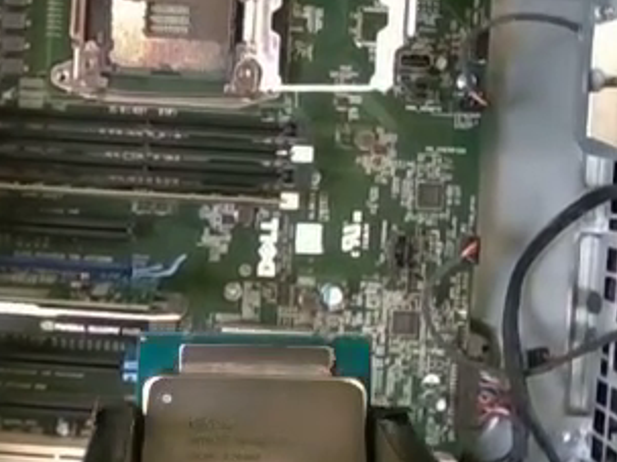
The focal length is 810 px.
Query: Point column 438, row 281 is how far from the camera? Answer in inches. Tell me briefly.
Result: Measured from the camera, point column 438, row 281 is 15.0 in away.
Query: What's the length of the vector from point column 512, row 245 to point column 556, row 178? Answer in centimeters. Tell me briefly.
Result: Point column 512, row 245 and point column 556, row 178 are 3.8 cm apart.
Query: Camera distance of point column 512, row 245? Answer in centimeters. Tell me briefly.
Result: The camera is separated from point column 512, row 245 by 39.8 cm.
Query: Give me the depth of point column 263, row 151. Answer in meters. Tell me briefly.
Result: The camera is separated from point column 263, row 151 by 0.359 m.
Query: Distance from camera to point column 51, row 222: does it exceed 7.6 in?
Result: Yes
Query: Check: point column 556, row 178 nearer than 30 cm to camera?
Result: No
